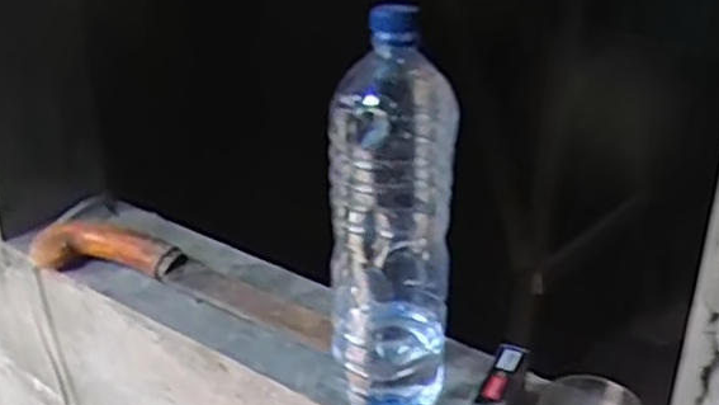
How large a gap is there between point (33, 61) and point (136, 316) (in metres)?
0.28

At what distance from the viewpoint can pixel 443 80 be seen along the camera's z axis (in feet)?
1.93

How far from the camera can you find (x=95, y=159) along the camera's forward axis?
98.9 centimetres

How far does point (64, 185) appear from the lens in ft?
3.20

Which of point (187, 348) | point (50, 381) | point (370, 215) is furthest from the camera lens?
point (50, 381)

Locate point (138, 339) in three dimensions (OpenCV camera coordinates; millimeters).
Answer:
(-209, 130, 832)

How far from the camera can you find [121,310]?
2.729 ft

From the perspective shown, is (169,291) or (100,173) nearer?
(169,291)

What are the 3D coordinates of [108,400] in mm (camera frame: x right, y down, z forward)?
(-261, 206, 912)

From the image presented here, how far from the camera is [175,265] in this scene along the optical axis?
2.805 ft

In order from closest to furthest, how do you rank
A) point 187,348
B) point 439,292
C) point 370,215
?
point 370,215 → point 439,292 → point 187,348

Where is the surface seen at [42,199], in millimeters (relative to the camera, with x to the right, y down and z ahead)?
(-345, -3, 959)

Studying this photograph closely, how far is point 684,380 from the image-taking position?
485mm

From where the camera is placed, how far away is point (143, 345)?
0.83m

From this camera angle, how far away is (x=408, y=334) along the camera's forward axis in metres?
0.70

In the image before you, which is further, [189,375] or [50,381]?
[50,381]

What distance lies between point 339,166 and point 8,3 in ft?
1.44

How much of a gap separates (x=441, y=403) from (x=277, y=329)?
0.559ft

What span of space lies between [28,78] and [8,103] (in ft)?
0.11

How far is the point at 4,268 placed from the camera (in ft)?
3.11

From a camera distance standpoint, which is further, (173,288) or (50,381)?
(50,381)

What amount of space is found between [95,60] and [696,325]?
67.0 cm

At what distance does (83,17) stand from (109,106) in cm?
10.6
